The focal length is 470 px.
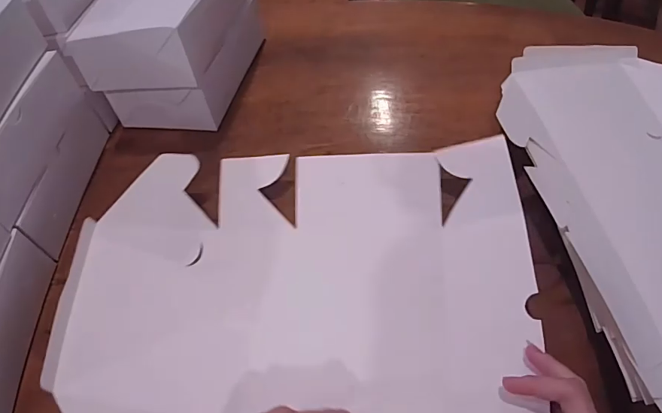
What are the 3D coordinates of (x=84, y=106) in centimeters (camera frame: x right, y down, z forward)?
(-25.1, -11.1, 42.8)

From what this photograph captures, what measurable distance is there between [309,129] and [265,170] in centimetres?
7.4

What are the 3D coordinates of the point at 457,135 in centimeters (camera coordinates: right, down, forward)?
(11.9, -6.9, 42.4)

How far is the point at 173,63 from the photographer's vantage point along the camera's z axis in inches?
14.99

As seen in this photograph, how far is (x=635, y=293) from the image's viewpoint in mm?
305

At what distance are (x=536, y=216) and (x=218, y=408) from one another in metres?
0.296

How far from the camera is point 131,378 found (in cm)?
32.2

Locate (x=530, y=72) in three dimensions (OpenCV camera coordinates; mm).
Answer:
(204, -142, 435)

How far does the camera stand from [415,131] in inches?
17.02

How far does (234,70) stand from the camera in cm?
47.8

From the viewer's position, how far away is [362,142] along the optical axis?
17.05 inches

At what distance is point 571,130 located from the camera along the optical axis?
40.0 centimetres

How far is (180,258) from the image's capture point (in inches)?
15.00

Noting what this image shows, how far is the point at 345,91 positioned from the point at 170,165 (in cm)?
19.7

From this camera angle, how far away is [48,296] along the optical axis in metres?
0.381
